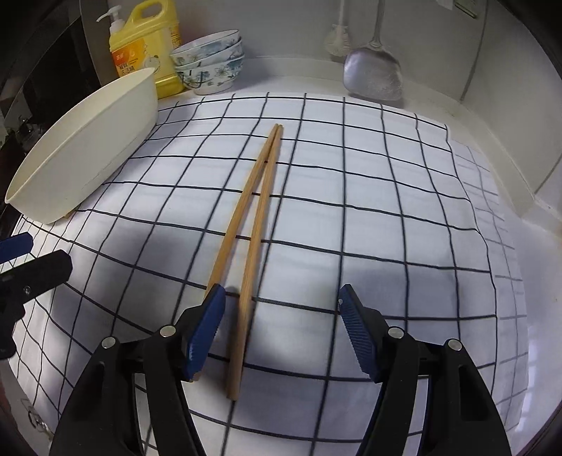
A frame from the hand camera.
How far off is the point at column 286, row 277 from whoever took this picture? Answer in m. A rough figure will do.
0.13 m
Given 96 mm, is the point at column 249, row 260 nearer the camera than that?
no
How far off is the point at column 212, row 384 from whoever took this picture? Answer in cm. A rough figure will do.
9 cm
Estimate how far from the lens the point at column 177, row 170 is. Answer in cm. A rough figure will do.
18 cm
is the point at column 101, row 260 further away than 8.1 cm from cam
yes
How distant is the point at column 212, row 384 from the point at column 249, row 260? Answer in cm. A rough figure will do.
8 cm
